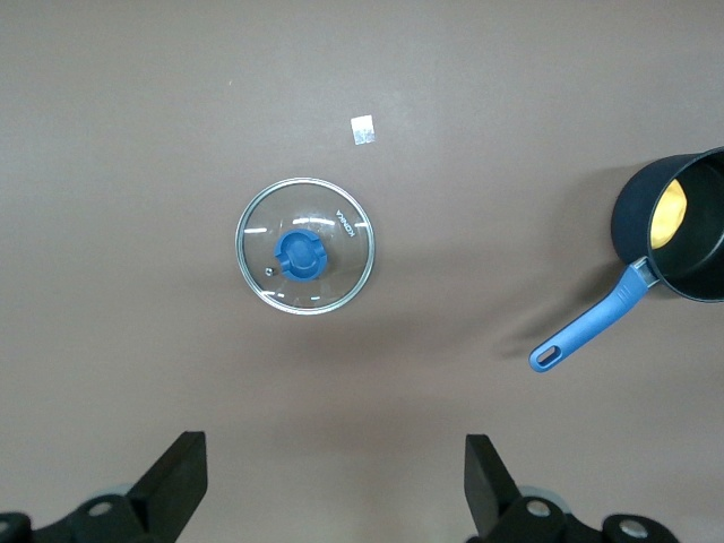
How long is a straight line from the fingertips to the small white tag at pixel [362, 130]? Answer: approx 42.5 centimeters
